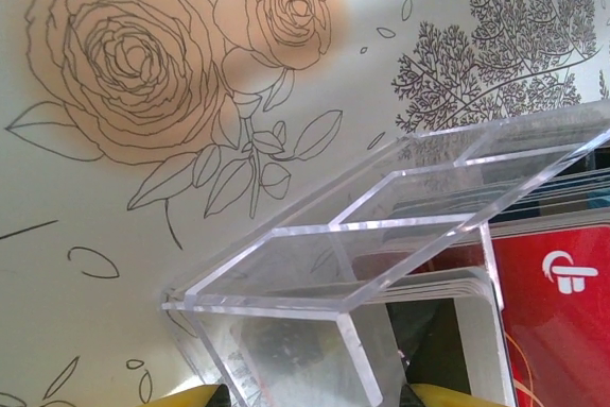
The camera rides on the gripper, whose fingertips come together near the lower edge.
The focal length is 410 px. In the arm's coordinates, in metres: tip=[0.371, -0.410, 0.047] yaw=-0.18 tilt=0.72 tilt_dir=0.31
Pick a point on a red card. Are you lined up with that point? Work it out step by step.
Red card: at (565, 277)
Where the gripper would land if lowered vertically: (279, 379)
Gap right in the image ≈ 0.034 m
Gap up in the image ≈ 0.030 m
Image right, in the arm's axes = (cos(yaw), sin(yaw)) = (cos(-0.18), sin(-0.18)) = (0.984, -0.179)
Image up, in the arm's axes = (-sin(yaw), cos(yaw)) = (0.179, 0.984)
Move = gap right · image right + gap up · image up = 0.034 · (0.984, -0.179) + 0.030 · (0.179, 0.984) = (0.039, 0.023) m
Goal = tip + move = (0.371, -0.410) + (0.039, 0.023) = (0.410, -0.387) m
Distance to move = √(0.039² + 0.023²) = 0.045 m
Lined up (within 0.02 m)? 0.045 ≥ 0.02, so no
